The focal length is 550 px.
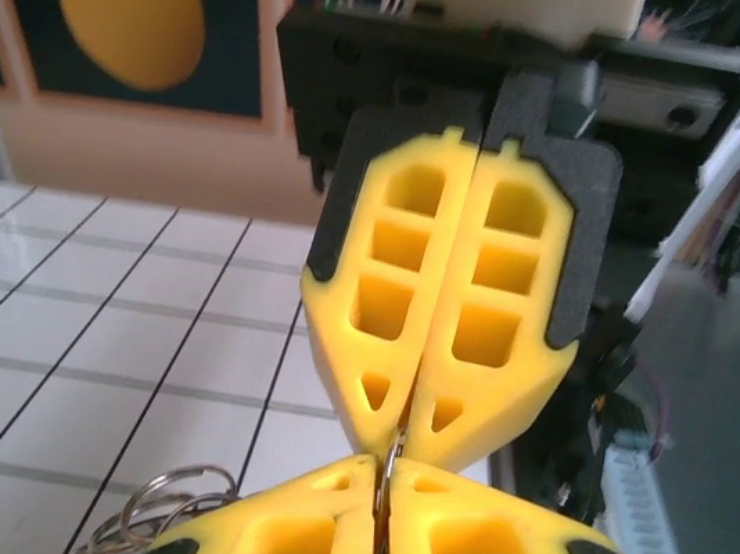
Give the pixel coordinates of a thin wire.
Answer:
[391,461]

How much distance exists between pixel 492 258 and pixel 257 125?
0.673 meters

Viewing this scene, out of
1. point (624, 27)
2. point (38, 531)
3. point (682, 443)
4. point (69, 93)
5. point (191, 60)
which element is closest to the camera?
point (624, 27)

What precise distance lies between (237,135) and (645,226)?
0.667 metres

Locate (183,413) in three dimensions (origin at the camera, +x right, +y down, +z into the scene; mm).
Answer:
(-162, 119, 475)

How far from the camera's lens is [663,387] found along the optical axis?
1.788 ft

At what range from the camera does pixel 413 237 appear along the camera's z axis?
10.3cm

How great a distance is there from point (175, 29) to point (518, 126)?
0.677 metres

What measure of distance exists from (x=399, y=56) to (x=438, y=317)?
0.195 ft

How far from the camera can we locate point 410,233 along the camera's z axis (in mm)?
103

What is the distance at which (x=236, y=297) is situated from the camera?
1.983 feet

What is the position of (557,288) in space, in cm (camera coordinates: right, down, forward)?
(3.3, 0.2, 9.6)

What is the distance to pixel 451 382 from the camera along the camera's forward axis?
0.094 metres

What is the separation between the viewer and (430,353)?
0.096m

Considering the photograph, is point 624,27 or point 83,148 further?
point 83,148

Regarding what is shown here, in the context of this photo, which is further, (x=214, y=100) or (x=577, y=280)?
(x=214, y=100)

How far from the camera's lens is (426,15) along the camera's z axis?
12.7 cm

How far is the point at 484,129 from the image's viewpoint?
11.1 centimetres
